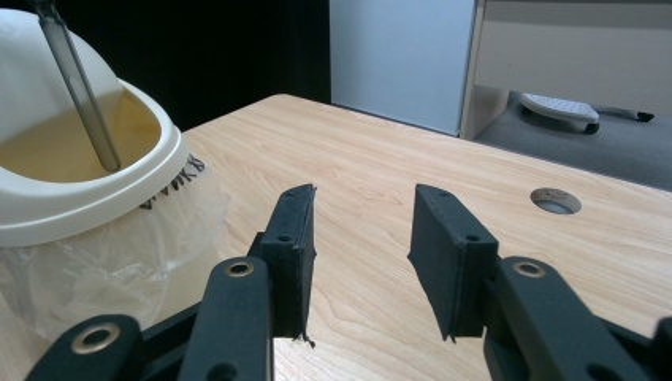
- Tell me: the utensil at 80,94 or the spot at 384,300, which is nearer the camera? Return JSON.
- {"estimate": "utensil at 80,94"}
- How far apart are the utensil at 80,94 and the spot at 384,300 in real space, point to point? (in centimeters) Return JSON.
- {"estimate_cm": 26.0}
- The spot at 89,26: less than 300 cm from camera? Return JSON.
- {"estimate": true}
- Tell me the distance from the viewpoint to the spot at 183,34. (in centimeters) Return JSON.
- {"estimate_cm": 133.7}
